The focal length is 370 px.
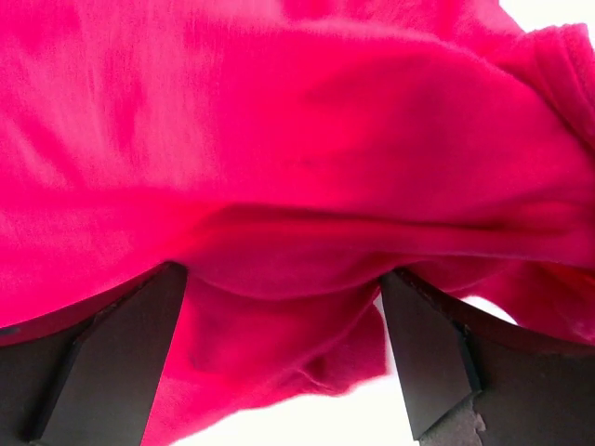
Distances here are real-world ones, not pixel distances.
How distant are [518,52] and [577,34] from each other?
0.049ft

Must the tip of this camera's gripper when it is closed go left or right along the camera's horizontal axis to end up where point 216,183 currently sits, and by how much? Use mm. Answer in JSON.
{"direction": "left", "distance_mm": 23}

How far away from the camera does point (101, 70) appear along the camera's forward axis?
0.432 ft

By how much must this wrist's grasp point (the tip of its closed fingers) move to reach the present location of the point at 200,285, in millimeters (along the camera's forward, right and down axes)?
(3, -34, 7)

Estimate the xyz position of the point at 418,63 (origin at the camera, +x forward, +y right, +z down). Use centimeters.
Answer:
(11.4, 3.8, -5.2)

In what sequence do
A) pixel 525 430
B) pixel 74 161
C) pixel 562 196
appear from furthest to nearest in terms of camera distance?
pixel 74 161 > pixel 562 196 > pixel 525 430

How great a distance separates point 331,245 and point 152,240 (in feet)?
0.23

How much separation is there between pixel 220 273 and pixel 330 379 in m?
0.07

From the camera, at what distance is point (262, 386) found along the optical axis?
16.1 centimetres

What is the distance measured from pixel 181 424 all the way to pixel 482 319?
0.15 meters

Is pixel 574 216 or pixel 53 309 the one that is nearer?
pixel 574 216

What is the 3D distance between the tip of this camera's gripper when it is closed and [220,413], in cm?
7.8

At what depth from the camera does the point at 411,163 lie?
12.1cm

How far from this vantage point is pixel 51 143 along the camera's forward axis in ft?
0.47

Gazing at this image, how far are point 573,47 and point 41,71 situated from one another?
0.596 ft

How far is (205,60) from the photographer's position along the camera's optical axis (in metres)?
0.12

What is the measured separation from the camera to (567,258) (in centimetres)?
11.8

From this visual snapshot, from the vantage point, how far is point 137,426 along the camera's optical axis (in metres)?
0.11

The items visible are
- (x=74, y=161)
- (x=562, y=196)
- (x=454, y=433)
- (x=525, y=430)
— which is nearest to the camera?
(x=525, y=430)

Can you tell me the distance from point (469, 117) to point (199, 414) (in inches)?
6.60

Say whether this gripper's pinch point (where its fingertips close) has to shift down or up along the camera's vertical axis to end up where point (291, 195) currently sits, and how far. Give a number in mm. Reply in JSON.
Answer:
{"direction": "up", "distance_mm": 28}

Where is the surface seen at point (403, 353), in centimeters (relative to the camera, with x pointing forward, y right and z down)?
(11.9, 3.5, 4.1)

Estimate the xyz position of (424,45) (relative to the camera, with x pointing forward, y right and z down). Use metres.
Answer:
(0.112, 0.039, -0.057)

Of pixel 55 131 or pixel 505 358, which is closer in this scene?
pixel 505 358

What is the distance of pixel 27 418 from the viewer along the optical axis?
0.07 metres

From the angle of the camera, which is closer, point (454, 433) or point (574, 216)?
point (454, 433)

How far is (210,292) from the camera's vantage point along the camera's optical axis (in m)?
0.15
